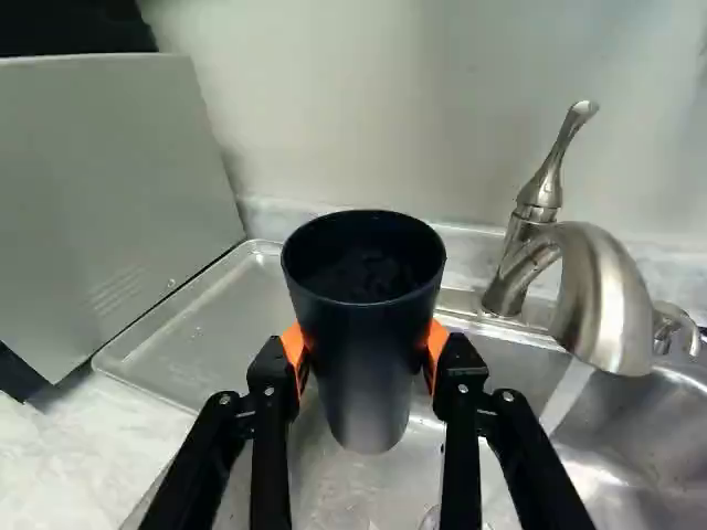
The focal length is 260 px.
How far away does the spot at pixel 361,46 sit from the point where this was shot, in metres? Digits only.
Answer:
0.357
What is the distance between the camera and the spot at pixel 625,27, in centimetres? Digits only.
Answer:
27.2
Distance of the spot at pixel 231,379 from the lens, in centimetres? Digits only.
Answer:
31.6
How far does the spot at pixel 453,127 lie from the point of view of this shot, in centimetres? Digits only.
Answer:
38.0
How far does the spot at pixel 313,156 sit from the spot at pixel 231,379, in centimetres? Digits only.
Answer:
37.5
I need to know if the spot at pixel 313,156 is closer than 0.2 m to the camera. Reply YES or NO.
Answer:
NO
